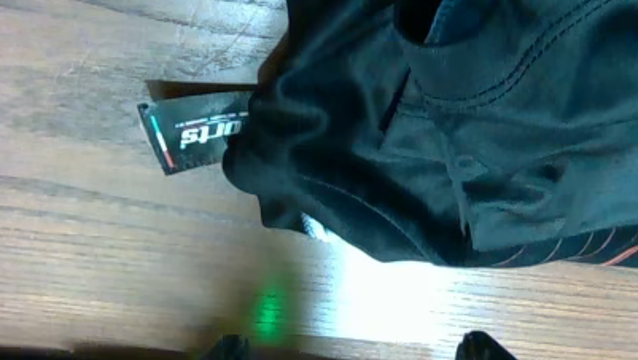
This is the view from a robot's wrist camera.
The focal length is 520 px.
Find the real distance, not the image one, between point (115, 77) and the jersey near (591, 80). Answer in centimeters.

14 centimeters

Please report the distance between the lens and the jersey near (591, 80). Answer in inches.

5 inches

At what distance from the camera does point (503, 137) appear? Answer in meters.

0.15 meters

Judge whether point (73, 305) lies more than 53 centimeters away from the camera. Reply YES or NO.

NO

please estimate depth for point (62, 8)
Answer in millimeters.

150 millimeters

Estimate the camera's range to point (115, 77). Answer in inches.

6 inches

